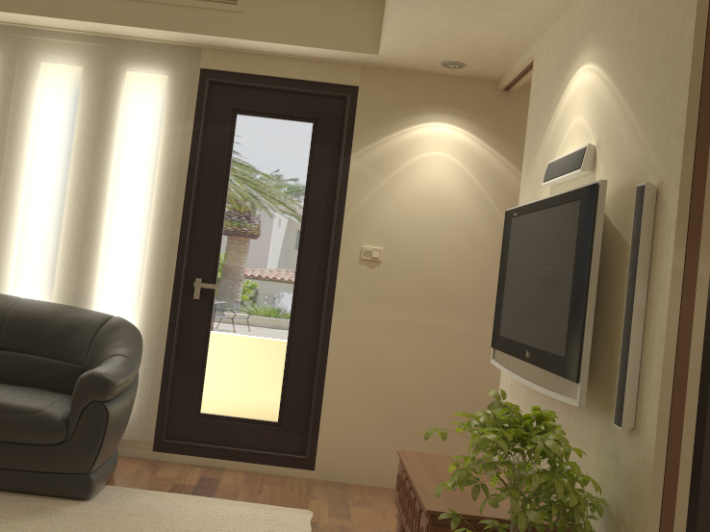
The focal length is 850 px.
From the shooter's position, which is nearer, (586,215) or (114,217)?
(586,215)

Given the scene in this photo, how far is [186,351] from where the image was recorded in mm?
5315

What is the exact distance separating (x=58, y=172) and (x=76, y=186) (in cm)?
14

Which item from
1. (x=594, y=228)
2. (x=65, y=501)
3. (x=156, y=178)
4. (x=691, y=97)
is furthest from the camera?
(x=156, y=178)

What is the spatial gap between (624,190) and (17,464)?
3.14 m

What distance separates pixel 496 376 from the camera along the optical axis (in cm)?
539

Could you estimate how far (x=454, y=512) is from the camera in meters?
2.84

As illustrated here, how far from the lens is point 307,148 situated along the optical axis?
5393 millimetres

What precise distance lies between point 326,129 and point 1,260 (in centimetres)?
220

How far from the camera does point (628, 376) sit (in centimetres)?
267

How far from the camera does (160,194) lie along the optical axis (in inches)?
208

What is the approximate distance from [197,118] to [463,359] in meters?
2.24

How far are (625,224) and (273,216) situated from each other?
2846mm

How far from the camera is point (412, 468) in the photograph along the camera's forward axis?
12.0 feet

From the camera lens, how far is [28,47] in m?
5.23

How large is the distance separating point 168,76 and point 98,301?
1.48 m

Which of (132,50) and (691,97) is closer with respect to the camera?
(691,97)

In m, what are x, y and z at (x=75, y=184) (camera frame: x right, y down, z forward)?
(-1.75, -0.51, 5.25)

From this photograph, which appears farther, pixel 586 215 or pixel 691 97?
pixel 586 215

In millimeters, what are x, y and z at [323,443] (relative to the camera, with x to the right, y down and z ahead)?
(-196, 1094, 5334)

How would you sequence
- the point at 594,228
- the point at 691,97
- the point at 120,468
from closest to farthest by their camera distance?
1. the point at 691,97
2. the point at 594,228
3. the point at 120,468

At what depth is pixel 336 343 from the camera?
534cm

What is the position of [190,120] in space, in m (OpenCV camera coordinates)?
(-1.04, -0.91, 5.28)
